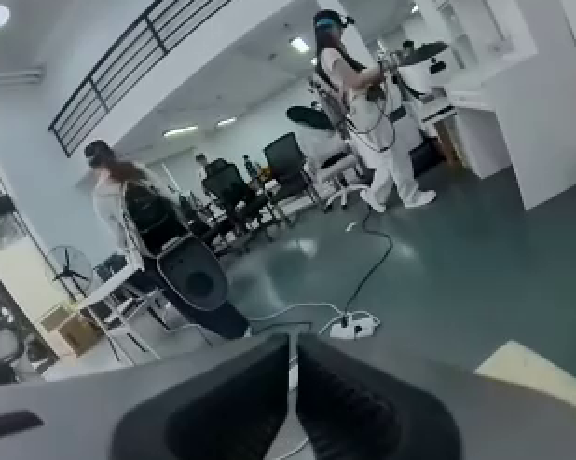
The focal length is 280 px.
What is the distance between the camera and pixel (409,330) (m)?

approximately 1.170 meters

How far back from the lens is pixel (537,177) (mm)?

approximately 1164 millimeters

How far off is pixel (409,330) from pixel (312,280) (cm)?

approximately 95.4 centimeters

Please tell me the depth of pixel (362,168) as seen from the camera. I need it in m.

approximately 3.036 meters

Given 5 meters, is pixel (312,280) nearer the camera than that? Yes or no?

yes

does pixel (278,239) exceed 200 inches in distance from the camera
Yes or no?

no

